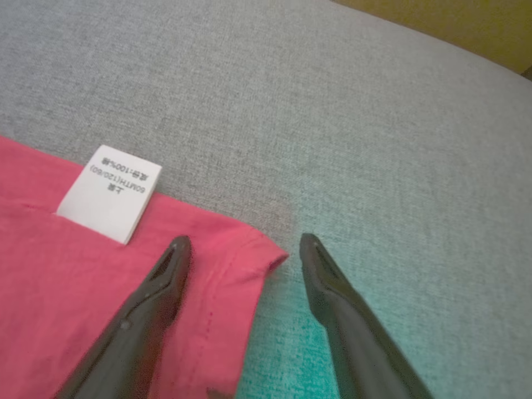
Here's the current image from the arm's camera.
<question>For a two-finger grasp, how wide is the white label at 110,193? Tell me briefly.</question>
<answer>In reality, the white label at 110,193 is 2.7 centimetres wide.</answer>
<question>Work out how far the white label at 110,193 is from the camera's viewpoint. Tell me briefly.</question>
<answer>Seen from the camera, the white label at 110,193 lies at a depth of 9.9 centimetres.</answer>
